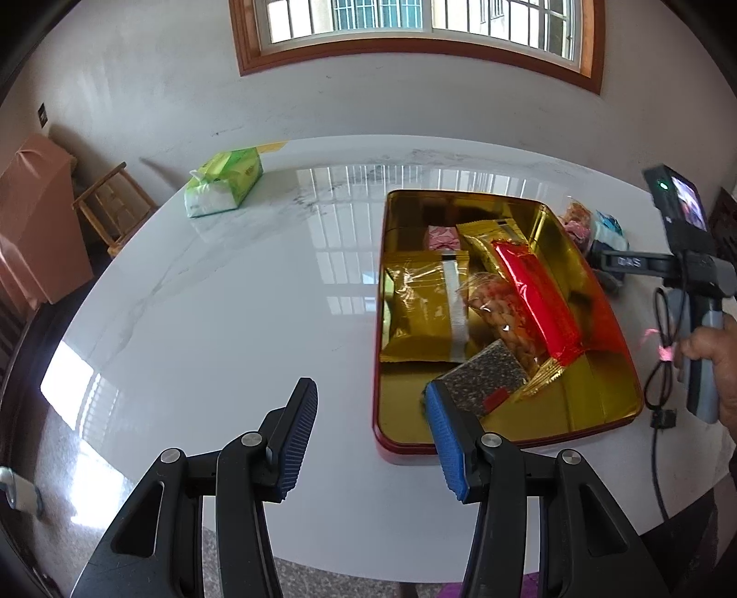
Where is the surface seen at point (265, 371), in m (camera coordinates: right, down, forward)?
(-0.078, 0.046, 0.201)

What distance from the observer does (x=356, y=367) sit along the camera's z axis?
20.1 cm

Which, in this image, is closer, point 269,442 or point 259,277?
point 269,442

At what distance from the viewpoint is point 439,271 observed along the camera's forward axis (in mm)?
220

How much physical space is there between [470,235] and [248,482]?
0.861 feet

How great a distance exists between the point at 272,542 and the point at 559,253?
0.334 m

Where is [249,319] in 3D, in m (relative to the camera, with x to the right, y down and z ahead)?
(-0.105, 0.007, 0.235)

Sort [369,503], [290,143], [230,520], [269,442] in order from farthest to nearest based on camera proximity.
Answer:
[290,143]
[369,503]
[269,442]
[230,520]

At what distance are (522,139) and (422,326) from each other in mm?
1191

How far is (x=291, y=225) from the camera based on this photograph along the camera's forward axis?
0.324 m

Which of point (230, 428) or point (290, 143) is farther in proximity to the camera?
point (290, 143)

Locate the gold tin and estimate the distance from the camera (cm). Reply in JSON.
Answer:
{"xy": [607, 322], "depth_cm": 15.7}

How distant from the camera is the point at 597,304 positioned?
0.171 metres

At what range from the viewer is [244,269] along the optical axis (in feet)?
0.910

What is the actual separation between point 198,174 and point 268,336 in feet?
0.978

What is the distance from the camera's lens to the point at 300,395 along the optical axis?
0.317 ft

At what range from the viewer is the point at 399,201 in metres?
0.266

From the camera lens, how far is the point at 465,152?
0.468 metres
